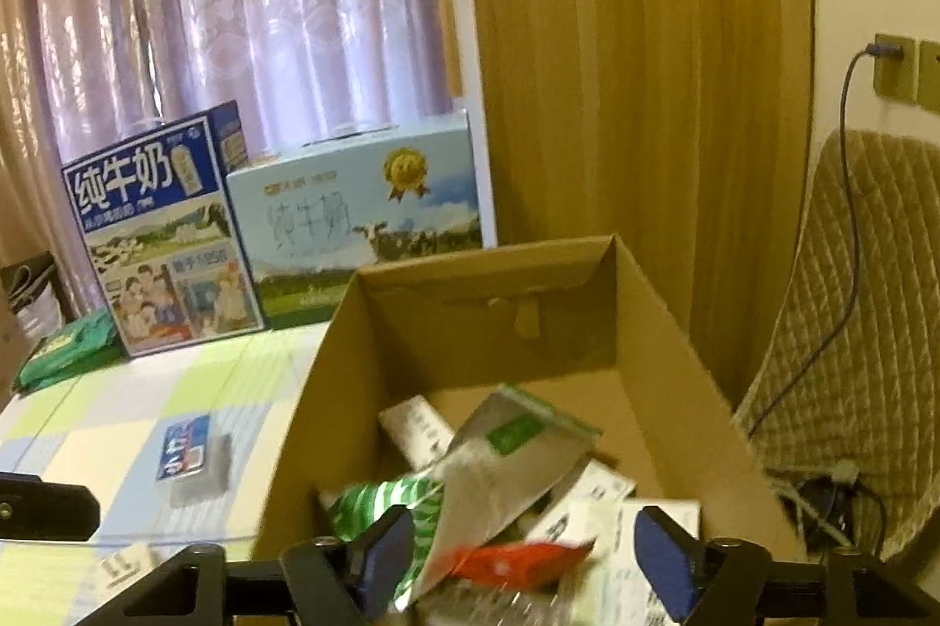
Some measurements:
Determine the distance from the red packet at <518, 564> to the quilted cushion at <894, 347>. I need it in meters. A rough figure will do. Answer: 0.55 meters.
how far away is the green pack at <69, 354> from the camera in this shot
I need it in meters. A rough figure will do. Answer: 0.56 meters.
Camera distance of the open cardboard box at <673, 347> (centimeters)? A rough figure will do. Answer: 31 centimeters.
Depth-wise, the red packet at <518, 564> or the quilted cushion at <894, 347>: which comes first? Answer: The red packet.
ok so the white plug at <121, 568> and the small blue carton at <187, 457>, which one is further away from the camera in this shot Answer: The small blue carton.
